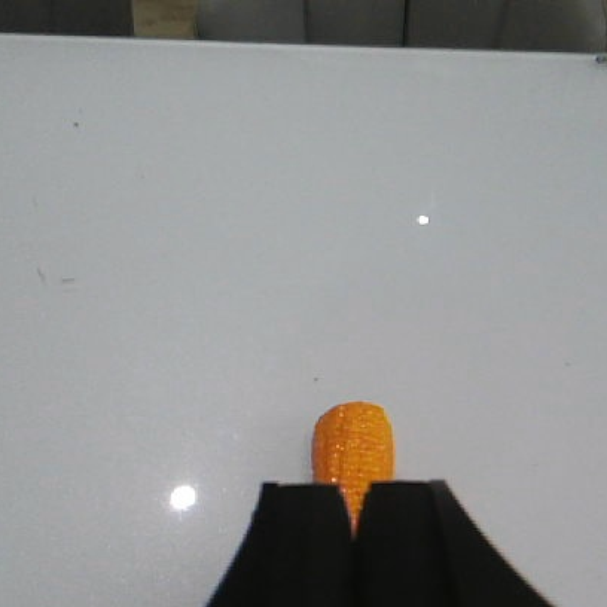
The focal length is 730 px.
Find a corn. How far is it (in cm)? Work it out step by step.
Location: (353, 445)
Edge pixels: (313, 467), (393, 467)
Apparent size = 393 - 313 = 80 px
True size ≈ 4.1 cm
Distance = focal length * true size / apparent size = 730 * 4.1 / 80 = 37.4 cm
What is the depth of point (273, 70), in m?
0.754
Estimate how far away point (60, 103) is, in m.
0.700
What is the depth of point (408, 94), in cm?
72.5
